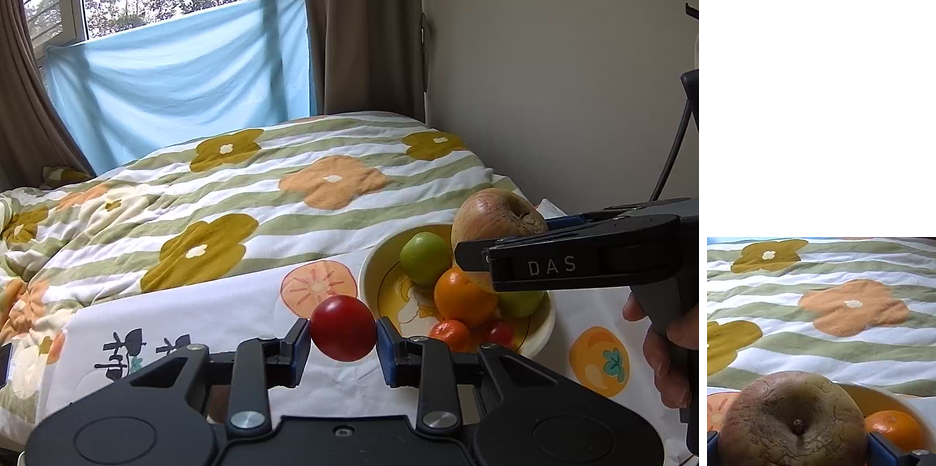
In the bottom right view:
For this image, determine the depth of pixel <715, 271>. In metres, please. 1.091
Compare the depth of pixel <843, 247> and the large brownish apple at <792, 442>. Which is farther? pixel <843, 247>
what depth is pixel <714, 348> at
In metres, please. 0.715
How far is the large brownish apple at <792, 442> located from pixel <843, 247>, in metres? 1.073
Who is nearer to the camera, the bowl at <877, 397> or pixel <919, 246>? bowl at <877, 397>
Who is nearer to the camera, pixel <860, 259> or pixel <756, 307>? pixel <756, 307>
